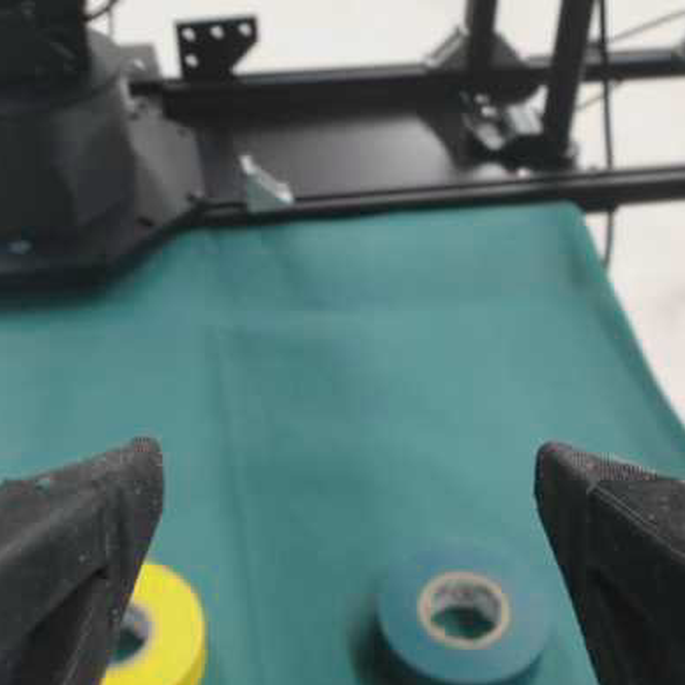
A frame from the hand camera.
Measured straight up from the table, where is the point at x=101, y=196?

1.4 inches

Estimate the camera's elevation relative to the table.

15.3 inches

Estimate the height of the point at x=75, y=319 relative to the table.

0.0 inches

